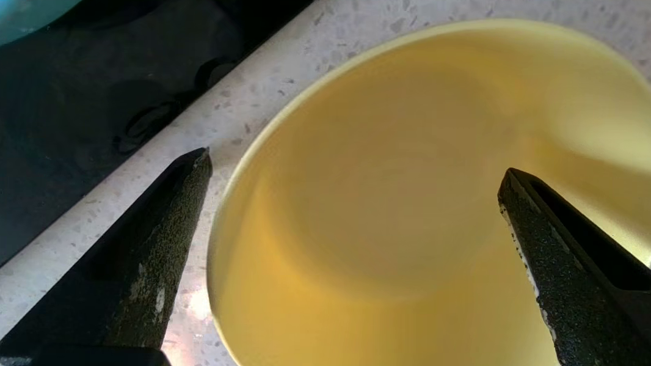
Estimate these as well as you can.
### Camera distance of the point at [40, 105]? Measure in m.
I'd say 0.12 meters.

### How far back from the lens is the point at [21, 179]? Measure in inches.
5 inches or so.

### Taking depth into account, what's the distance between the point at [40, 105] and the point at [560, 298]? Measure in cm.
Roughly 15 centimeters in a straight line.

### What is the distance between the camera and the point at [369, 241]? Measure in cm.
Depth: 15 centimeters.

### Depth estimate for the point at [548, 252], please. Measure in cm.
Looks like 10 centimeters.

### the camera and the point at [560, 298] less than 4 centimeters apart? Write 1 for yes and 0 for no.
0

